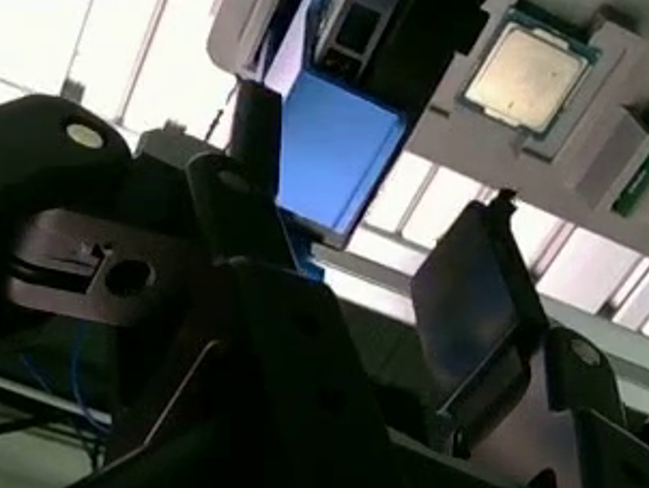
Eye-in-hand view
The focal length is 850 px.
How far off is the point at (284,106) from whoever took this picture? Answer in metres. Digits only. 0.152
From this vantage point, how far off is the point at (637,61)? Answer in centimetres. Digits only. 30.5
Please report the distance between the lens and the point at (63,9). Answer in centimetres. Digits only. 29.8
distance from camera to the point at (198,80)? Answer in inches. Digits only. 12.3
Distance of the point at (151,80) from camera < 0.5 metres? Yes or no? Yes
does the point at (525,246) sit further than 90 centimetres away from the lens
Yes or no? No
